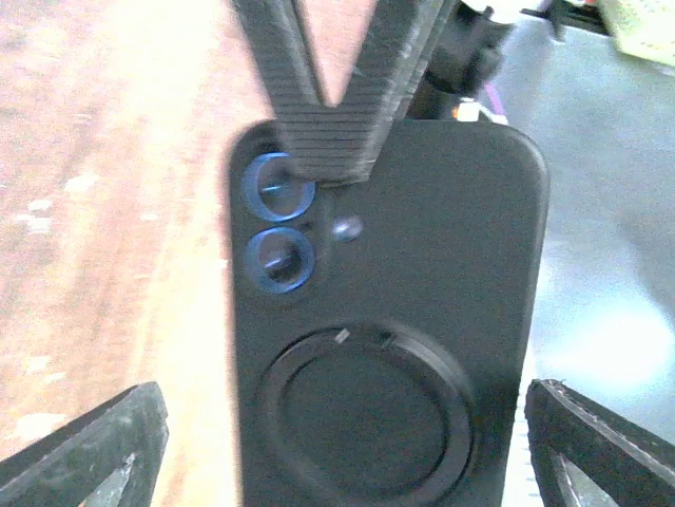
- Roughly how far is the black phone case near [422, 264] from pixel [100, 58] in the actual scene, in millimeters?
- 498 mm.
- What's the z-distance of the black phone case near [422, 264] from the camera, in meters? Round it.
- 0.09 m.
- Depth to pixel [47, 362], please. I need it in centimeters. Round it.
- 30 cm.
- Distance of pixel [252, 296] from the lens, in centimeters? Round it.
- 9 cm.
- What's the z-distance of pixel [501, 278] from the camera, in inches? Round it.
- 4 in.
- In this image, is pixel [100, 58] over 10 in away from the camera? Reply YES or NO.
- YES.
